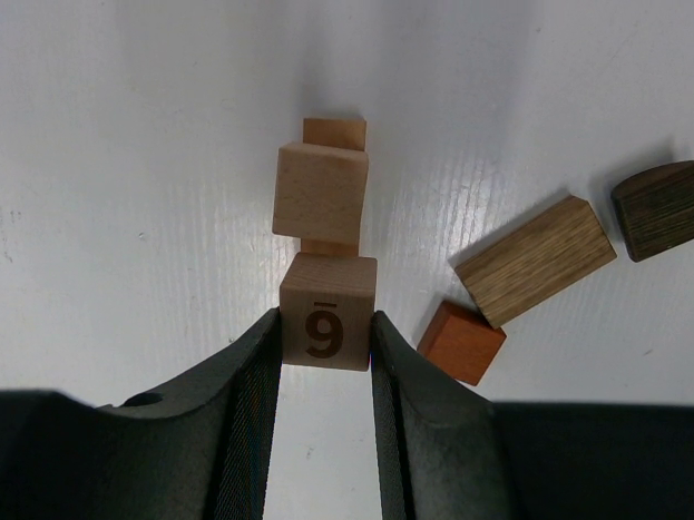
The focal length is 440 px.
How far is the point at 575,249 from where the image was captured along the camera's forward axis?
0.589 ft

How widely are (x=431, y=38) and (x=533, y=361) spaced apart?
15.4 centimetres

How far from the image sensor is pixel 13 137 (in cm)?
18.3

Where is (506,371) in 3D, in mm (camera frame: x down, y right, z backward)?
(55, 79, -216)

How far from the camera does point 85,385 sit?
22.4cm

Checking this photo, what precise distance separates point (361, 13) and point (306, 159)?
2.69 inches

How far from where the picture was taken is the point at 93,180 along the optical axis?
188 millimetres

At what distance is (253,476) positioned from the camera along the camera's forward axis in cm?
10.0

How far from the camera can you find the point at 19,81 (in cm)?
17.5

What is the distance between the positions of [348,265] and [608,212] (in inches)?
4.77

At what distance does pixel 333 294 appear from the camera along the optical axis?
0.438 feet

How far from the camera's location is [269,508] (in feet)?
0.82

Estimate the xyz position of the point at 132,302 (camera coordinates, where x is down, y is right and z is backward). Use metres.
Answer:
(0.020, -0.103, -0.207)

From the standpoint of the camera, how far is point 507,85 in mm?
172

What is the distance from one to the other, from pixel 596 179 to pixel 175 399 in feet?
0.60

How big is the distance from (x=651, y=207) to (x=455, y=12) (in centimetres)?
10.7

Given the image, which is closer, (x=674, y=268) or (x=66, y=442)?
(x=66, y=442)

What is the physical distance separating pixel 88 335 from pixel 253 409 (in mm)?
158

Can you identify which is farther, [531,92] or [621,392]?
[621,392]

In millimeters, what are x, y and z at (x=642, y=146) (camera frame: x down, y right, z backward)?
(-47, 121, -179)

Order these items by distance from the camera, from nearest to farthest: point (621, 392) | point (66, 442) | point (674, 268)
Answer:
1. point (66, 442)
2. point (674, 268)
3. point (621, 392)

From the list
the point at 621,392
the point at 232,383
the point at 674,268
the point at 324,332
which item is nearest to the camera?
the point at 232,383
